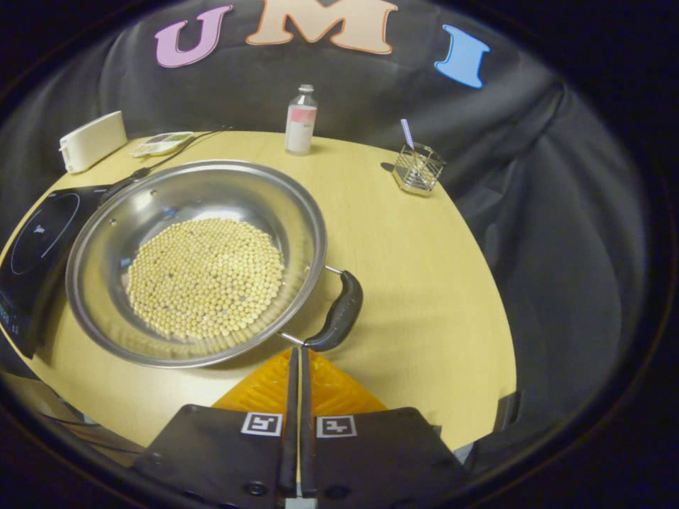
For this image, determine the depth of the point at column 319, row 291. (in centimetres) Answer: 25.0
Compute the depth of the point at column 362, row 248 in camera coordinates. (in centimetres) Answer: 30.9
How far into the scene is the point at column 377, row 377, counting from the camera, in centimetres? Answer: 19.1
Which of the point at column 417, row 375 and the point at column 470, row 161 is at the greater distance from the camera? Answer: point at column 470, row 161
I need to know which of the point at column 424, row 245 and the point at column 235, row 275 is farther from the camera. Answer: point at column 424, row 245
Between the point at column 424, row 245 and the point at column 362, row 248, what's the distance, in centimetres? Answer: 10.9
